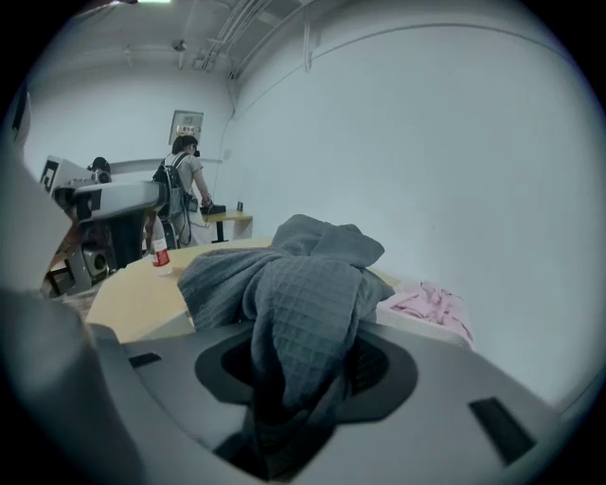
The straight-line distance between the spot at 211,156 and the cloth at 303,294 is 276.2 cm.
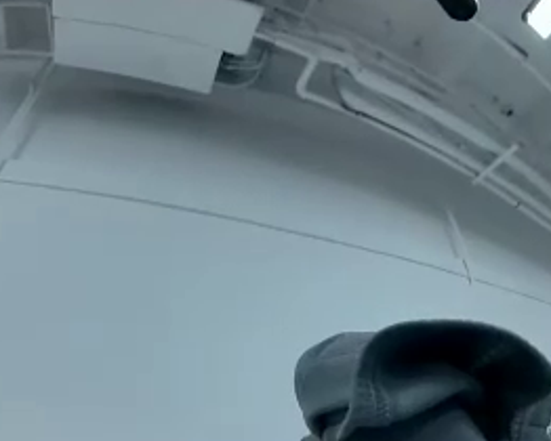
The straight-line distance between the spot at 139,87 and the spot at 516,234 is 344.8 cm.
